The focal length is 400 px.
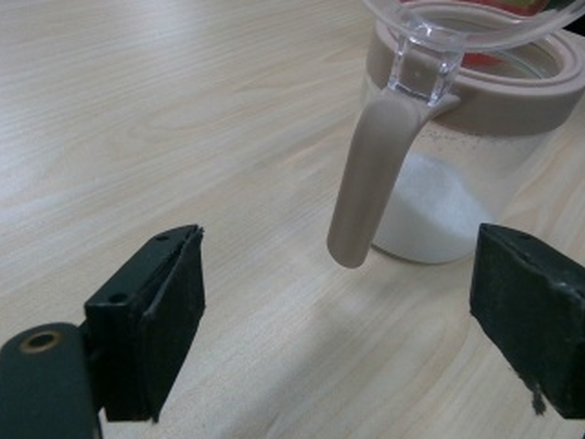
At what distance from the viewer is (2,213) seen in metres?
0.191

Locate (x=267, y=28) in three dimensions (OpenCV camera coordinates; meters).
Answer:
(-0.022, -0.170, 0.354)

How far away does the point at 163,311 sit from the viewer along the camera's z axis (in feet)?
0.245

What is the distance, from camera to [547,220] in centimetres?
21.2

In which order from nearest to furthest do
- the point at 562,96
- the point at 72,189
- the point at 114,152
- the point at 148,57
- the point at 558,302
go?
the point at 558,302 → the point at 562,96 → the point at 72,189 → the point at 114,152 → the point at 148,57

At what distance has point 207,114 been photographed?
0.257 m

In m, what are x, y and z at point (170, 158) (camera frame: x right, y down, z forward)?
(-0.068, -0.034, 0.226)

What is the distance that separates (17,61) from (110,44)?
63 mm

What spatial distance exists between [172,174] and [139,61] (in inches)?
5.16

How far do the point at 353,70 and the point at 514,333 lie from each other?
0.889 feet

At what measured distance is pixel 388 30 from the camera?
14.2 cm

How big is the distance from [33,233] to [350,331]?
149 mm

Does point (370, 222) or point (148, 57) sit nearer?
point (370, 222)

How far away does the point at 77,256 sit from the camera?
177 millimetres

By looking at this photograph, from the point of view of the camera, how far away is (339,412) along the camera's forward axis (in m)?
0.140

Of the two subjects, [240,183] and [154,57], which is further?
[154,57]

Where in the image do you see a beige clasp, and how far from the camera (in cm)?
[368, 183], 12.7 cm

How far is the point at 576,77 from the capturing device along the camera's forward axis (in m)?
0.128
